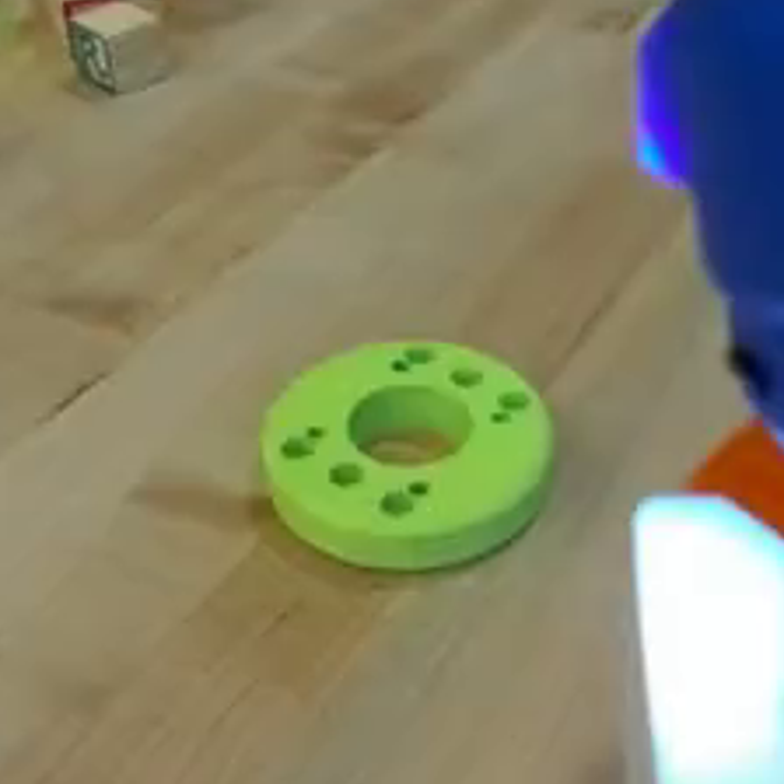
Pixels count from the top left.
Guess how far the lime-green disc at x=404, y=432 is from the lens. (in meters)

About 0.410 m from the camera.

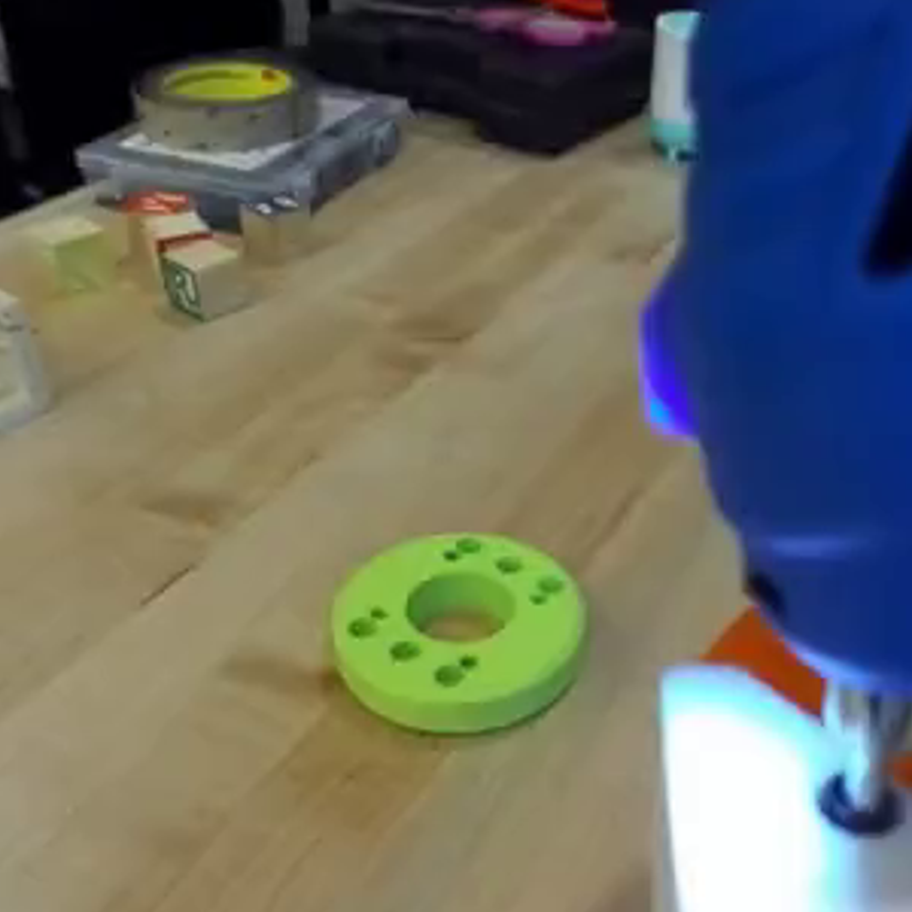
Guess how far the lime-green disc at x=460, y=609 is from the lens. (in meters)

About 0.412 m from the camera.

